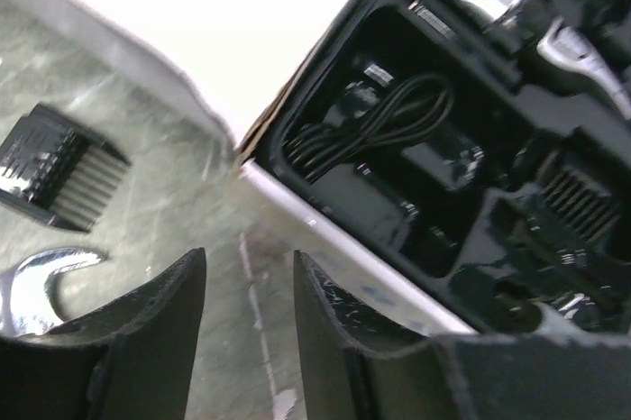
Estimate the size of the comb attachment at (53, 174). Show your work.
Real size ≈ 4.9 cm
Opposite edges: (30, 218), (81, 125)
Size in pixels = √((81 − 30)² + (218 − 125)²) = 106 px
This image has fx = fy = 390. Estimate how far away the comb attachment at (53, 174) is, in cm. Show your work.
Depth = focal length × real size / size in pixels = 390 × 4.9 / 106 = 18.0 cm
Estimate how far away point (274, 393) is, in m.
0.20
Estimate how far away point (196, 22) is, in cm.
15.2
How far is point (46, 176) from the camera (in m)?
0.18
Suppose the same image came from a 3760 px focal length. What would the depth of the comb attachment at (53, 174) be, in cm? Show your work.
Depth = focal length × real size / size in pixels = 3760 × 4.9 / 106 = 173.8 cm
